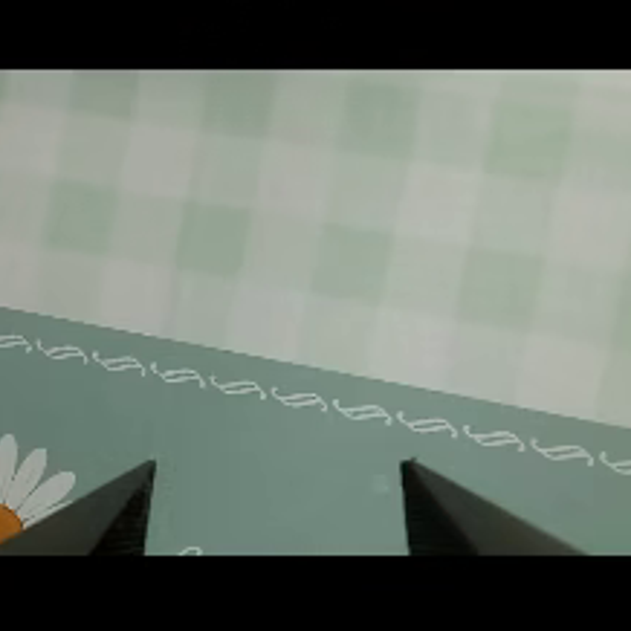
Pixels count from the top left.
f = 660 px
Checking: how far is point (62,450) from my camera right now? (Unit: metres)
0.377
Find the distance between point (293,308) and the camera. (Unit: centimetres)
37.2
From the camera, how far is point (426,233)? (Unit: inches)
14.5
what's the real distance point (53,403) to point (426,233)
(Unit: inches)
9.2
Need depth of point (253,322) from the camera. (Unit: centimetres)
37.4
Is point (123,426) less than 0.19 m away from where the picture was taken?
No.
